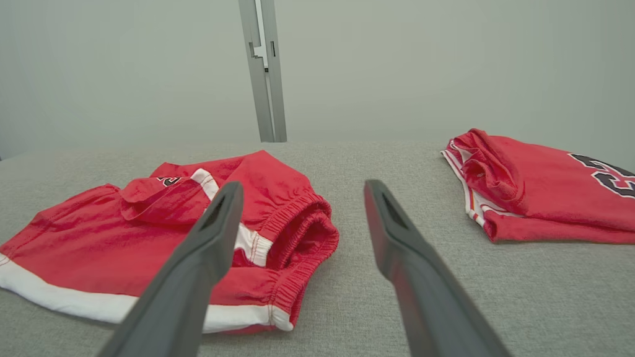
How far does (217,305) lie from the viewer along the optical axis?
0.710ft

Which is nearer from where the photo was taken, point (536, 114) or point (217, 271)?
point (217, 271)

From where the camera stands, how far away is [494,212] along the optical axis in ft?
0.991

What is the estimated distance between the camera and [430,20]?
0.666 meters

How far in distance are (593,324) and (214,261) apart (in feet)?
0.917

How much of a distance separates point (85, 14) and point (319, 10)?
1.953 ft

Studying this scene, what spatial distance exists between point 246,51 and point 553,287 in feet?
2.336

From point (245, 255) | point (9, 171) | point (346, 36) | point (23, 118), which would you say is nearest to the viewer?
point (245, 255)

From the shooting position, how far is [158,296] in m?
0.065

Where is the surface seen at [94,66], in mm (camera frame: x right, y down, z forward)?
(-608, -305, 769)

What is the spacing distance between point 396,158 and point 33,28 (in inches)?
39.00

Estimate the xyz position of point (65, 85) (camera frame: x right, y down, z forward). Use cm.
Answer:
(-72.5, -26.8, 80.2)

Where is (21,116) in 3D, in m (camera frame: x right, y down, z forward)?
(-0.937, -0.196, 0.866)

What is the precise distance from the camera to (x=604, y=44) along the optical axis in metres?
0.671

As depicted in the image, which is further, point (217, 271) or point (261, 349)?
point (261, 349)

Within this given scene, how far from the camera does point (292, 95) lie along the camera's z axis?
77.6cm

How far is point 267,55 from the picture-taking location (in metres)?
0.729

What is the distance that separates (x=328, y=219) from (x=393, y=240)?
0.598ft

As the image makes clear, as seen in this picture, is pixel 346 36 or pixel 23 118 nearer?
pixel 346 36

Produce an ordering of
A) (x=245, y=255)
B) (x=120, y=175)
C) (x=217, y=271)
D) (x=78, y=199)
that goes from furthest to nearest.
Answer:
(x=120, y=175)
(x=78, y=199)
(x=245, y=255)
(x=217, y=271)

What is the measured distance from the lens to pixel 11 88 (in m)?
0.819

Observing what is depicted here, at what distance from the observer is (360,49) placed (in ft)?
2.311

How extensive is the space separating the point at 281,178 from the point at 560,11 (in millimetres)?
736
